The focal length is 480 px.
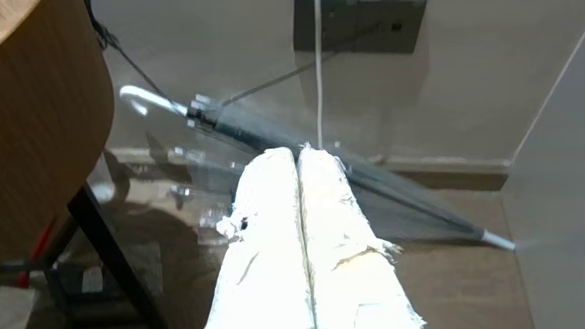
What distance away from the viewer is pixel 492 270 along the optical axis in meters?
0.863

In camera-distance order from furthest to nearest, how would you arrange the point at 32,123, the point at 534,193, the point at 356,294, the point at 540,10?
the point at 534,193 > the point at 540,10 > the point at 32,123 > the point at 356,294

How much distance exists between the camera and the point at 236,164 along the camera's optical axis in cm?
85.3

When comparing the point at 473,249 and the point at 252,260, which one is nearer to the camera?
the point at 252,260

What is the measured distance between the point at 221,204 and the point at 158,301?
0.692ft

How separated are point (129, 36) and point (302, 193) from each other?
69.0cm

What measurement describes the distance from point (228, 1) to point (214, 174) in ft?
1.004

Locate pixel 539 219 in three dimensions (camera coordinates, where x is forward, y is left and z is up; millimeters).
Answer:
(809, -401, -91)

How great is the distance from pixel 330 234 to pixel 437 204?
2.701ft

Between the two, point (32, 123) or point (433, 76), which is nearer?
point (32, 123)

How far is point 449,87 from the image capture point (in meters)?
0.787

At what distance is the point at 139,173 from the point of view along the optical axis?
979 mm

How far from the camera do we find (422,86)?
0.786m

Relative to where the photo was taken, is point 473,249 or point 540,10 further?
point 473,249

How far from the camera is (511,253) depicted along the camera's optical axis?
88.2cm

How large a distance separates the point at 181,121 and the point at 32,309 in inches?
16.77

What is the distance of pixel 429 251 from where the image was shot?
2.888ft

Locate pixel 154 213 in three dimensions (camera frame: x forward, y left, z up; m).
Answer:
(0.927, 0.274, -0.097)

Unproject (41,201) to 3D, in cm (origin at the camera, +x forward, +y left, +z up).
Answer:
(37.5, 20.5, -3.0)

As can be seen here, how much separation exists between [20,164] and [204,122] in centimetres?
46.6

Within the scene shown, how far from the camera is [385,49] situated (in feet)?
2.373

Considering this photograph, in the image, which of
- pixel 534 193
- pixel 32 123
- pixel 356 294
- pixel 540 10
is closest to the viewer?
pixel 356 294

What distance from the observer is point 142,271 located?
853mm
